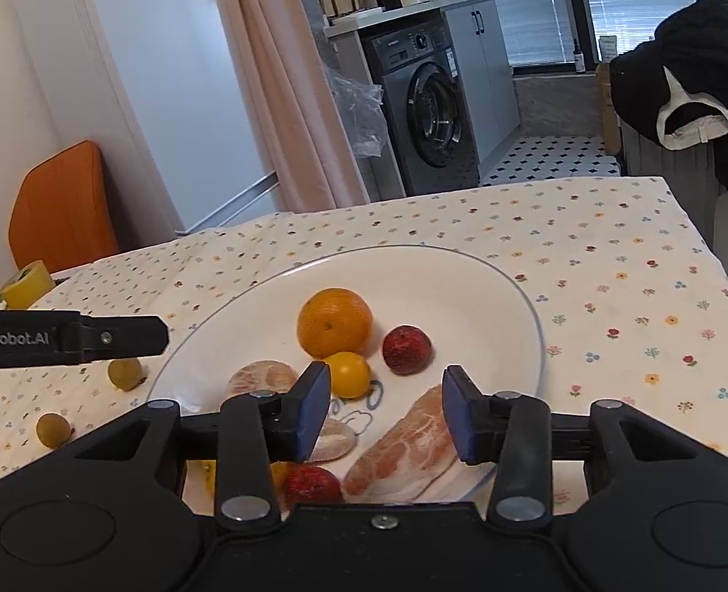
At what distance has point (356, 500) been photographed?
0.172 metres

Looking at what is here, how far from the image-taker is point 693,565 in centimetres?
3.9

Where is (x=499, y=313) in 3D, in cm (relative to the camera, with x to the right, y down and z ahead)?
(6.6, 0.9, 22.3)

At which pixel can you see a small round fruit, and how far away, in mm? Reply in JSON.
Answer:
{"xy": [348, 373], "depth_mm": 232}

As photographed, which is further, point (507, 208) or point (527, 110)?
point (527, 110)

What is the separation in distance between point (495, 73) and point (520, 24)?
42.7 centimetres

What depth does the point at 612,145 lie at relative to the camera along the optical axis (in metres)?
1.989

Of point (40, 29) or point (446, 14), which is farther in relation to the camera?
point (446, 14)

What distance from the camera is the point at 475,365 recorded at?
0.221m

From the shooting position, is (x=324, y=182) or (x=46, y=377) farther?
(x=324, y=182)

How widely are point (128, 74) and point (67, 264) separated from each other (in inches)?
22.32

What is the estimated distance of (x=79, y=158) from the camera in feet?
3.278

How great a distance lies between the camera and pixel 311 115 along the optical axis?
1190 mm

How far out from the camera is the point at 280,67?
1091 millimetres

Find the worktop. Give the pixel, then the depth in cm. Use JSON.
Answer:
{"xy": [621, 300], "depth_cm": 24.0}

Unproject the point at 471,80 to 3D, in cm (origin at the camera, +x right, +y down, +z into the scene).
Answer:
(49.6, -99.8, 197.2)

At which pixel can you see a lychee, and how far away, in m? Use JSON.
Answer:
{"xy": [406, 349], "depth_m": 0.232}

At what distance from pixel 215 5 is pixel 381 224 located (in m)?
0.944

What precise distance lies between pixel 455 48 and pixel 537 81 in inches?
28.11

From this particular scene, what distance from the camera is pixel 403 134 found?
160.1 centimetres
